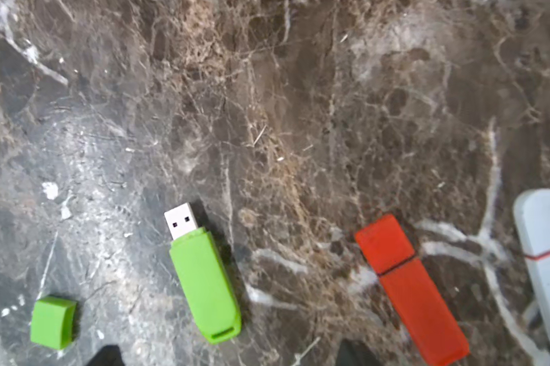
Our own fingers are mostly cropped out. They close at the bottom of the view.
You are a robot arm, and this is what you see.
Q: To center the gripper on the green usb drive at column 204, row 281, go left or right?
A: left
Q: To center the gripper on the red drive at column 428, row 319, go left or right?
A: right
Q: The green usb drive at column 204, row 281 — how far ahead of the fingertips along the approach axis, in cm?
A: 5
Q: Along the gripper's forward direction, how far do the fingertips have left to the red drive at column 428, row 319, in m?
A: 0.03
